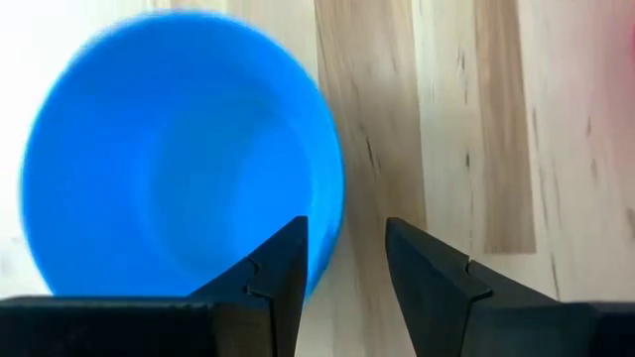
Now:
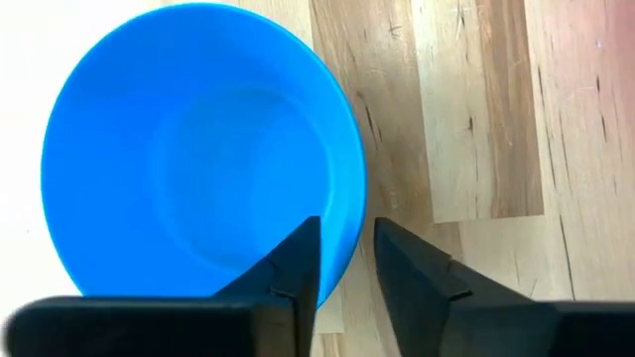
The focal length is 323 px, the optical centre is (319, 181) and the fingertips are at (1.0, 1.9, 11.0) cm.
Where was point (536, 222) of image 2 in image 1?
[527, 260]
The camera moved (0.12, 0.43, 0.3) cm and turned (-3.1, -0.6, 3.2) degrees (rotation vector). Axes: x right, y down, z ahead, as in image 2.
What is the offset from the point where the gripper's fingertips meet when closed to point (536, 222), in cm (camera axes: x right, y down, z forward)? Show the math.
In image 1: (527, 260)
Lens distortion: small
Without the rotation = (527, 260) rotated by (3.1, 0.6, -3.2) degrees = (533, 230)
Parallax in y = 230 - 222 = 8 px, too small to triangulate
Depth by eye ~ 14.0 cm
Right of the camera = (x - centre x) * depth / focal length = (536 - 319) * 14.0 / 323 = 9.4 cm
Down from the camera = (y - centre y) * depth / focal length = (222 - 181) * 14.0 / 323 = 1.8 cm
Offset = (right, down, depth) - fingertips = (9.4, 1.8, 14.0) - (1.0, 1.9, 11.0) = (8.4, -0.1, 3.0) cm
Is that point where the fingertips would close? no
